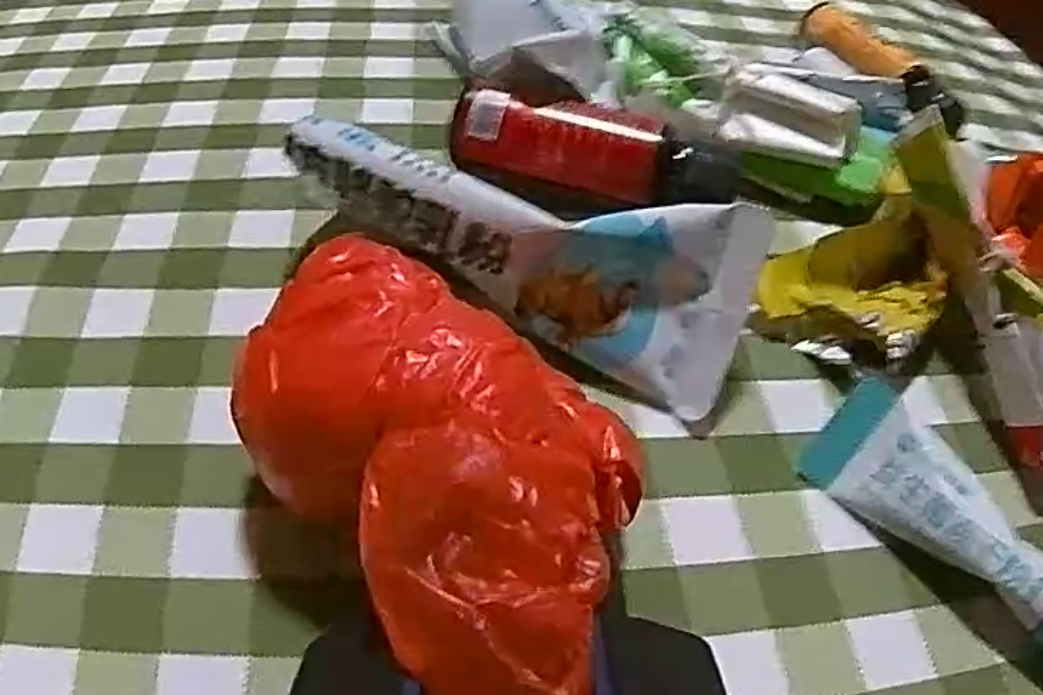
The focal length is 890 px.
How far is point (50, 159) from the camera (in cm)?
20.3
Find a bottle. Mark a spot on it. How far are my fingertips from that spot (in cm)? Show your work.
Where the fingertips would meet: pixel (512, 579), depth ≈ 13.1 cm
Bottle: pixel (554, 155), depth ≈ 20.2 cm
Forward = object depth - fingertip depth = 20.2 - 13.1 = 7.1 cm
Right of the fingertips ≈ 1.0 cm
Down from the fingertips ≈ -8.0 cm
Total distance = √(forward² + right² + down²) = √(7.1² + 1.0² + (-8.0)²) = 10.7 cm
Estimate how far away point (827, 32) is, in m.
0.280
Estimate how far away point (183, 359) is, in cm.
16.0
